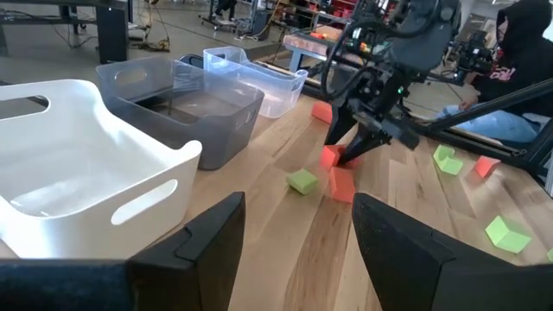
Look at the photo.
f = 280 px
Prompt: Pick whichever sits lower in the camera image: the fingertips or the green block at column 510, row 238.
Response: The green block at column 510, row 238

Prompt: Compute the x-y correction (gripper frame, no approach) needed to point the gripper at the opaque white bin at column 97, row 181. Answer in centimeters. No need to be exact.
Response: Left by 21 cm, then down by 7 cm

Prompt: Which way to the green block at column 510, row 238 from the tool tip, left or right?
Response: Right

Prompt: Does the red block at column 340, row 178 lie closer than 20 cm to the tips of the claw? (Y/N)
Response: N

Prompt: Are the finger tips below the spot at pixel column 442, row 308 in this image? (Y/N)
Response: N

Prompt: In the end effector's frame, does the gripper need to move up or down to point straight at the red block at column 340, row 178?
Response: Down

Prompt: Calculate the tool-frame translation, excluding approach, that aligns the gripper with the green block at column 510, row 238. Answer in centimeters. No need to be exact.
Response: Right by 29 cm, then down by 16 cm

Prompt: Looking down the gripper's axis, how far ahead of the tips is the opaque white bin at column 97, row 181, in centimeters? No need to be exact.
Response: 17 cm

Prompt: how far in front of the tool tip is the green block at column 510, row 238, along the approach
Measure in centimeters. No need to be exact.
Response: 21 cm

